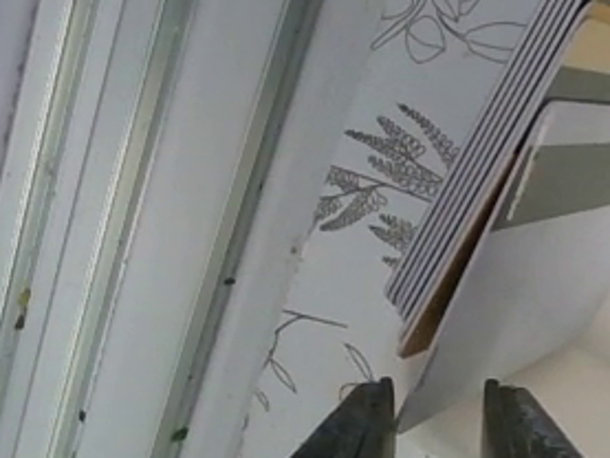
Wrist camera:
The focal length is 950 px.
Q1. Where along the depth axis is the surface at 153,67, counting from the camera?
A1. 25.6 centimetres.

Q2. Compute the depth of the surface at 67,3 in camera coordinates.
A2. 27.7 centimetres.

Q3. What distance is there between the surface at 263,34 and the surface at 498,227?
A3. 12.6 centimetres.

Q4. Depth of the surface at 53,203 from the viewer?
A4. 29.3 centimetres.

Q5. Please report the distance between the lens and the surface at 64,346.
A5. 29.7 centimetres.

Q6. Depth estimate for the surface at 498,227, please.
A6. 12.7 centimetres.

